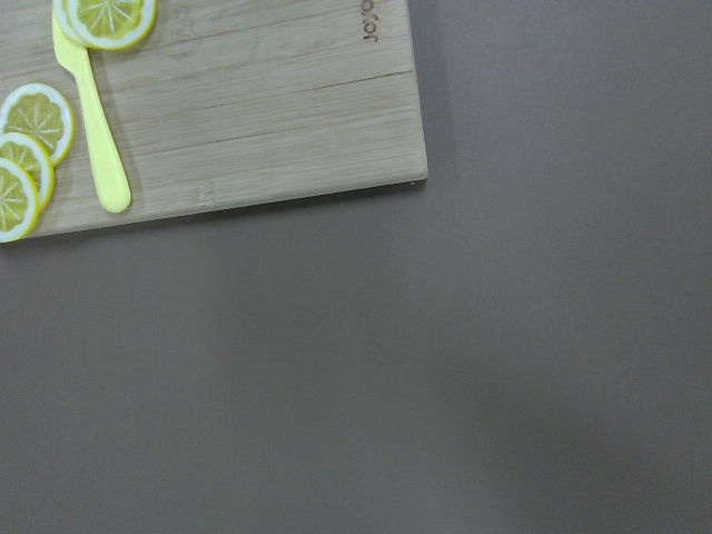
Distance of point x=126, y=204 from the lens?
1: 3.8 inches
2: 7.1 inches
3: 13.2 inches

3

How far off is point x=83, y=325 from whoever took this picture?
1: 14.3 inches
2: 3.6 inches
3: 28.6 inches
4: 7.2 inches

1

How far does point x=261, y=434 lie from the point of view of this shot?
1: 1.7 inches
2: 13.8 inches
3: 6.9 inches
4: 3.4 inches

2

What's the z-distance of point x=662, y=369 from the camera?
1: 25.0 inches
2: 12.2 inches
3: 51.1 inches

2

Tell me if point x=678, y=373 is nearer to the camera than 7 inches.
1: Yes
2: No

2

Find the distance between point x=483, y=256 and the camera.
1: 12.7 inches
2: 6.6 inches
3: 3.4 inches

1

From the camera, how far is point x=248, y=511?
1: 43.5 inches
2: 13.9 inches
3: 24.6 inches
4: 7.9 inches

2

